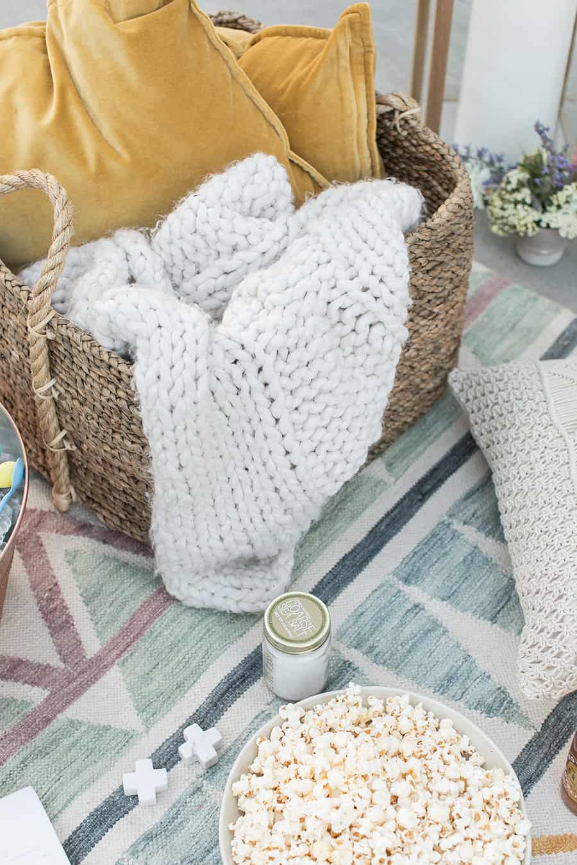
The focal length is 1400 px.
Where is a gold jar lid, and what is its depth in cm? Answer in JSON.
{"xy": [297, 623], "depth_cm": 143.3}
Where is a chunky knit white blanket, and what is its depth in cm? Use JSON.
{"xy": [252, 362], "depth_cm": 142.4}
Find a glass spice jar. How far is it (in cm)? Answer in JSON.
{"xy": [296, 645], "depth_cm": 141.8}
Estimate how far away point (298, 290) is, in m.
1.431
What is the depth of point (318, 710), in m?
1.404
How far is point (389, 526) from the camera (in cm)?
167.7
